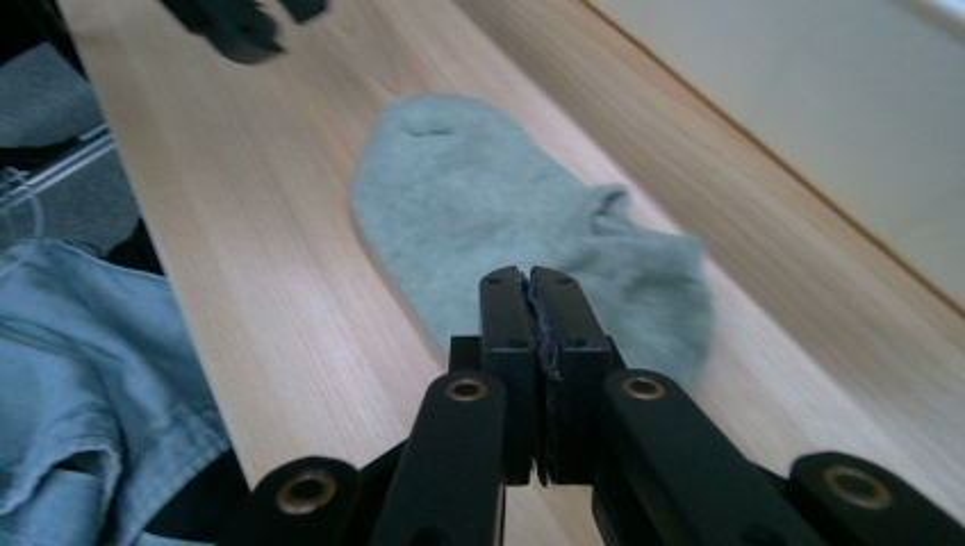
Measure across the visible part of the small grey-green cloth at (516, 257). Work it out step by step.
Actual span: about 14.2 cm
Edge pixels: (360, 159), (694, 368)
Span in the image = sqrt((694 - 360)^2 + (368 - 159)^2) = 394 px
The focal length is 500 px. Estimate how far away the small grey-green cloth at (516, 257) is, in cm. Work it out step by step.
Distance from the camera = focal length * actual span / span in the image = 500 * 14.2 / 394 = 18.0 cm
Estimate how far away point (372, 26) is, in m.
0.239
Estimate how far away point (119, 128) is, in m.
0.243
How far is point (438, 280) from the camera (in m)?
0.181
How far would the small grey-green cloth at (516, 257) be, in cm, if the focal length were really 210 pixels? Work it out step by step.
Distance from the camera = focal length * actual span / span in the image = 210 * 14.2 / 394 = 7.6 cm
